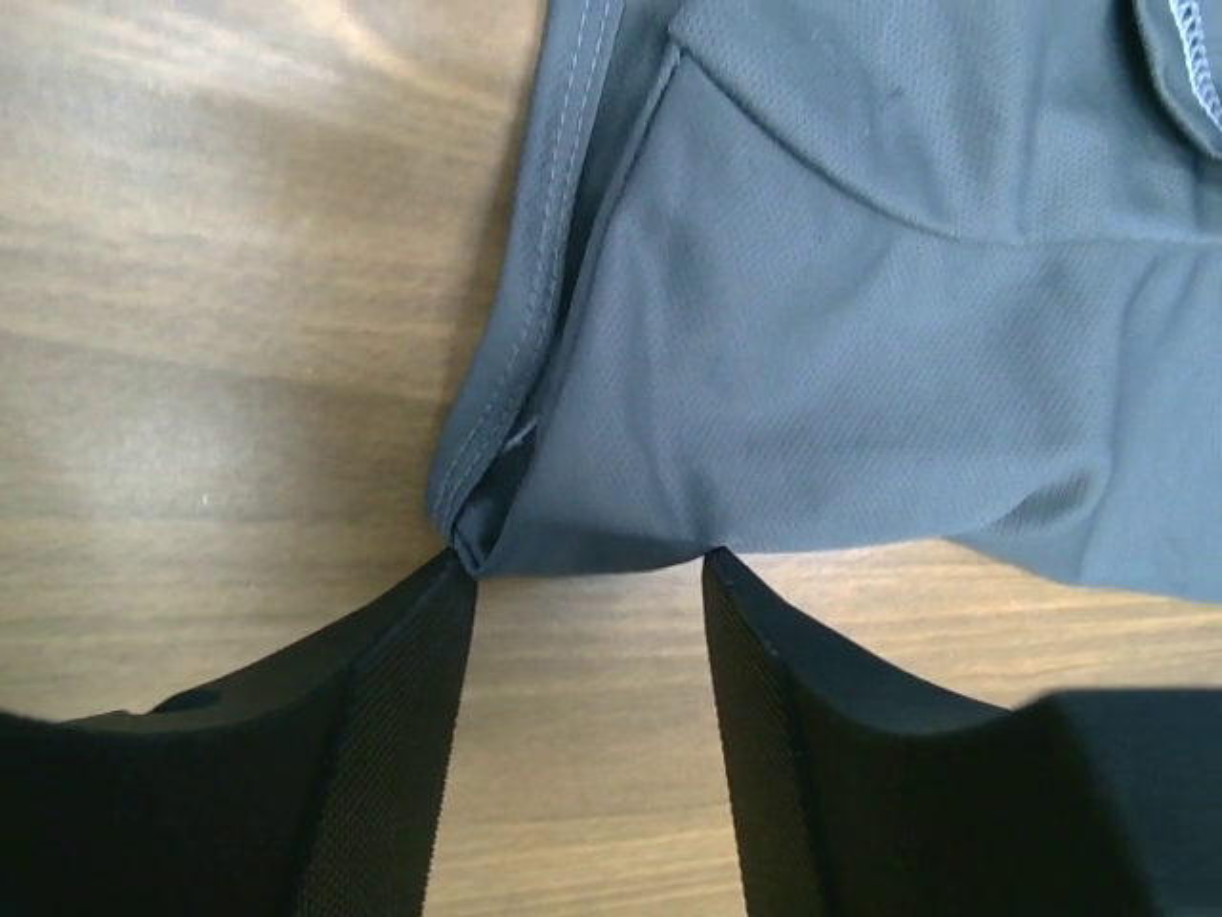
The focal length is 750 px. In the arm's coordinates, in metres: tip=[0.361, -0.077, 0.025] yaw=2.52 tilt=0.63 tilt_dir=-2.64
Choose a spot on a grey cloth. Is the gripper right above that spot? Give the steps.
Grey cloth: pixel (863, 272)
Going straight down, the gripper lands at: (583, 561)
Offset right in the image ≈ 0.059 m
Offset up in the image ≈ 0.055 m
Image right, in the arm's axes = (cos(yaw), sin(yaw)) = (cos(2.52), sin(2.52)) = (-0.813, 0.582)
Image up, in the arm's axes = (-sin(yaw), cos(yaw)) = (-0.582, -0.813)
Move = offset right × image right + offset up × image up = 0.059 × (-0.813, 0.582) + 0.055 × (-0.582, -0.813) = (-0.080, -0.010) m
New position = tip + move = (0.361, -0.077) + (-0.080, -0.010) = (0.281, -0.087) m
Distance to move = √((-0.080)² + (-0.010)²) = 0.081 m
Lined up (within 0.02 m)? 0.081 ≥ 0.02, so no
